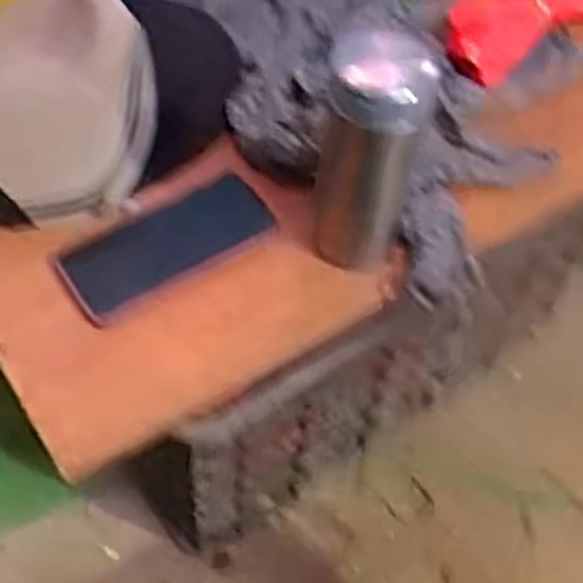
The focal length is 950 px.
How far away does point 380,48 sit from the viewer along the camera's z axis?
0.618 metres

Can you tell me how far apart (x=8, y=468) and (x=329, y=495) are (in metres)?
0.311

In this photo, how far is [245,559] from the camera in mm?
894

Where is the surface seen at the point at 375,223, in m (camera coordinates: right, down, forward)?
(0.066, -0.053, 0.740)

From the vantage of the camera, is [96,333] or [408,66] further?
[96,333]

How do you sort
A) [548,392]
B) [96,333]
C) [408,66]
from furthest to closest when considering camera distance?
1. [548,392]
2. [96,333]
3. [408,66]

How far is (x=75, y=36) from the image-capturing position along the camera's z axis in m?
0.740

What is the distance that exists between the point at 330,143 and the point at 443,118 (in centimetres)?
15.2

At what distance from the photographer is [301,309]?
0.725 m

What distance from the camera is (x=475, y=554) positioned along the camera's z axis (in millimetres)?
931

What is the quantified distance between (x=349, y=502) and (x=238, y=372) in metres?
0.309

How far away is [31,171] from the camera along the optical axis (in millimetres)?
768

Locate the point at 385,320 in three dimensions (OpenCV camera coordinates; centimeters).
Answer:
(7.4, 2.2, 73.9)

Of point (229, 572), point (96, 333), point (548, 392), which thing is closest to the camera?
point (96, 333)

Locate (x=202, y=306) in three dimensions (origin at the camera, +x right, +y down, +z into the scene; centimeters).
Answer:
(-6.6, 1.1, 71.1)

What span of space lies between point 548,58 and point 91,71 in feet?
1.462

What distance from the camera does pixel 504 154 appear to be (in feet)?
2.715

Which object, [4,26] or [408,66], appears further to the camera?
[4,26]

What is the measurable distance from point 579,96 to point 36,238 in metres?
0.515

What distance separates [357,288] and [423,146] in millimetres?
154

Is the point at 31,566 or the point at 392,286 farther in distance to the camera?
the point at 31,566

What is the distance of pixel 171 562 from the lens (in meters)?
0.894

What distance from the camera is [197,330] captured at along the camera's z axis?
701 millimetres
